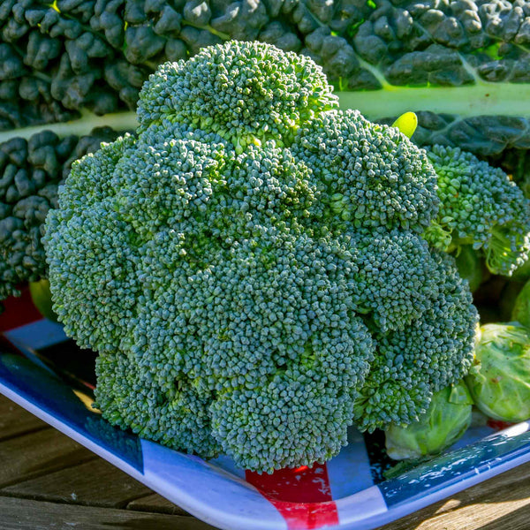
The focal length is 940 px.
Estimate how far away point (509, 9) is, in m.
0.393
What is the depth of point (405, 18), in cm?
38.5
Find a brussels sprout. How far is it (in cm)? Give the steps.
Pixel: (433, 426)
Edges: (390, 457), (471, 397)
Apparent size = √((471 - 390)² + (457 - 397)²) = 101 px
Real size ≈ 3.8 cm
Distance = focal length × real size / apparent size = 940 × 3.8 / 101 = 35.4 cm
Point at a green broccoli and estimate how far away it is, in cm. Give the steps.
Pixel: (256, 265)
Edges: (132, 138), (408, 420)
Apparent size = √((408 - 132)² + (420 - 138)²) = 395 px
Real size ≈ 14.5 cm
Distance = focal length × real size / apparent size = 940 × 14.5 / 395 = 34.5 cm
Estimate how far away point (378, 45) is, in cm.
38.5
